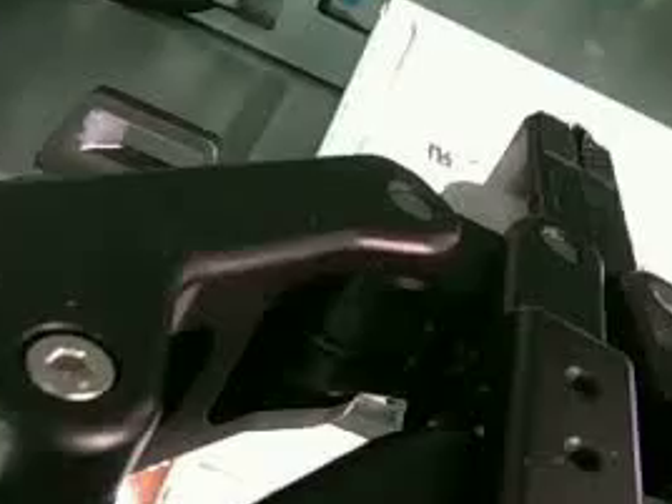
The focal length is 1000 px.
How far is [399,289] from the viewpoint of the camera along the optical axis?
110 mm

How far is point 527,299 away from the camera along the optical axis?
0.344 feet

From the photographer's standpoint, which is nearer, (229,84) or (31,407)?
(31,407)

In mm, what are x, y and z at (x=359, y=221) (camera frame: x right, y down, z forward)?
(3, -3, 107)

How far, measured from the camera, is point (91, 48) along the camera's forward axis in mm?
331

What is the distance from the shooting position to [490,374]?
0.319 feet

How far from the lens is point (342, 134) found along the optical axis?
21.7 centimetres

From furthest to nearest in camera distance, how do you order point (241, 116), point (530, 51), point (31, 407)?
1. point (241, 116)
2. point (530, 51)
3. point (31, 407)

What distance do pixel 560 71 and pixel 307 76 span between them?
18.6 cm

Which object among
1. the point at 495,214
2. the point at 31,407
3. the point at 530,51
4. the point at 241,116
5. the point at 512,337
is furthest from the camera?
the point at 241,116

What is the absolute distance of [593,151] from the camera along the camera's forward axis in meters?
0.15

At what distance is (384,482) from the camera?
0.276 feet

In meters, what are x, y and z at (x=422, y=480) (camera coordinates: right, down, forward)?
(0.008, 0.020, 0.086)

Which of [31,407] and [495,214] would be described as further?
[495,214]

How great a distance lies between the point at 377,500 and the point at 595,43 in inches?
6.58

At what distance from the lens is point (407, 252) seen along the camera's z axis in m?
0.11

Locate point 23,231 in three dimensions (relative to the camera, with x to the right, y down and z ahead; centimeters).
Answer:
(-2.5, -0.2, 8.6)

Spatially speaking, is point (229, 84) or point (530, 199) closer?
point (530, 199)

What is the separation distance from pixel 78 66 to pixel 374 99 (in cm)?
14.1

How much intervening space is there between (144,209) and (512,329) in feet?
0.12

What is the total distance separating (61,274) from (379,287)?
0.04m

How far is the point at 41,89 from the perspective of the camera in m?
0.30

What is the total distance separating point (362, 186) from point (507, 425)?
0.04 m
